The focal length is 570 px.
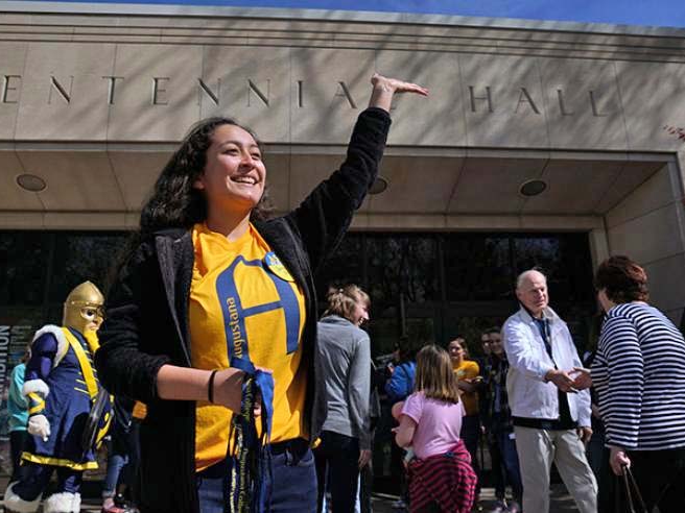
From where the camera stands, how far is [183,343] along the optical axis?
54.1 inches

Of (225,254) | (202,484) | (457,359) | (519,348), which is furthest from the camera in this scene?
(457,359)

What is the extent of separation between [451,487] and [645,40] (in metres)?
7.47

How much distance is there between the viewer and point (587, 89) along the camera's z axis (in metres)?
8.27

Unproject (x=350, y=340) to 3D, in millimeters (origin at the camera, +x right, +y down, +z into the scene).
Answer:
(61, 671, 4537)

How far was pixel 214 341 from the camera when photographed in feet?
4.70

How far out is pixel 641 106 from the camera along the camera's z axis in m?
8.25

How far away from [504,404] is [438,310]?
8.52 ft

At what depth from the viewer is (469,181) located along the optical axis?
829 cm

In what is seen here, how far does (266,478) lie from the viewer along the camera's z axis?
50.9 inches

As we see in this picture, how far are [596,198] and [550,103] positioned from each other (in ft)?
5.63

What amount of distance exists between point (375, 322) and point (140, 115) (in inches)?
176

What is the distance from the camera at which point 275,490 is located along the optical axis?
1.44 metres

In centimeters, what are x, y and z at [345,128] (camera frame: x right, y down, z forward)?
(3, -173, 769)

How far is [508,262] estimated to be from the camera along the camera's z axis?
9.24 meters

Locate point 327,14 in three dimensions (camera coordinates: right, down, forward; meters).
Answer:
(-0.22, -3.48, 8.16)

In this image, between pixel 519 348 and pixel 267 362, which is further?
pixel 519 348

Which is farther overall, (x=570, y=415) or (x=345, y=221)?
(x=570, y=415)

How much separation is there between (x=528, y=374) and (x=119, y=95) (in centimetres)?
637

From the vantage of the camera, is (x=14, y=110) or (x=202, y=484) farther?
(x=14, y=110)

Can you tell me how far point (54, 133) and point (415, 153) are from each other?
4.76m

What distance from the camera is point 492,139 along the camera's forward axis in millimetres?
7866

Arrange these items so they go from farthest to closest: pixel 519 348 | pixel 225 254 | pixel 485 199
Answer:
pixel 485 199
pixel 519 348
pixel 225 254
